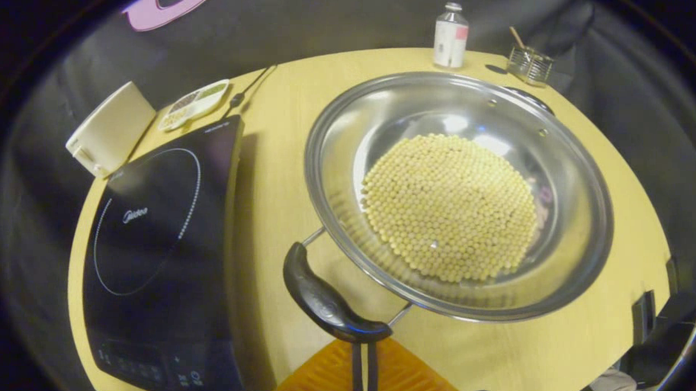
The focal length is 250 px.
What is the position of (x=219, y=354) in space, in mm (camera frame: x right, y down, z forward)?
(-92, 116, 116)

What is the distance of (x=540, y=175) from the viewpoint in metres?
0.217

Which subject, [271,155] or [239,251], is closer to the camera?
[239,251]

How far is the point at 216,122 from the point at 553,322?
46.3 centimetres

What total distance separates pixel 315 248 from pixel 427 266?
0.104 meters

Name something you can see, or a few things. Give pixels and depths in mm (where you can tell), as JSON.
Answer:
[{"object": "bottle", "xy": [450, 35]}, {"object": "wide steel pot", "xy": [561, 180], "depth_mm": 195}, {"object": "glass jar", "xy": [530, 65]}, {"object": "white appliance", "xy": [107, 134]}, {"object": "wooden table", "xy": [279, 203], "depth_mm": 264}, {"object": "small dish", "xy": [195, 102], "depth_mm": 433}]

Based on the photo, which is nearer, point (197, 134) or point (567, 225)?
point (567, 225)

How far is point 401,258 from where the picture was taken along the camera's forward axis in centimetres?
19.7

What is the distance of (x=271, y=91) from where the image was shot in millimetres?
431

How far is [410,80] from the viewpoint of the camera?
0.817 ft

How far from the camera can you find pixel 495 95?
232mm

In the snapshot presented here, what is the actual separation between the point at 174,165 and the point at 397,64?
0.465m

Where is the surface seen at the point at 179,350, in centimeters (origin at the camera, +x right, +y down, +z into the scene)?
(-13.1, 12.1, 11.4)

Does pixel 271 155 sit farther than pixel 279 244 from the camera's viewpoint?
Yes

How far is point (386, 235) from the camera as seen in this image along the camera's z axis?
8.35 inches

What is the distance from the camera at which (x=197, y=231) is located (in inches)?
7.04

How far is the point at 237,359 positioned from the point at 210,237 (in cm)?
10.8

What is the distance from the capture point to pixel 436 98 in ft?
0.852
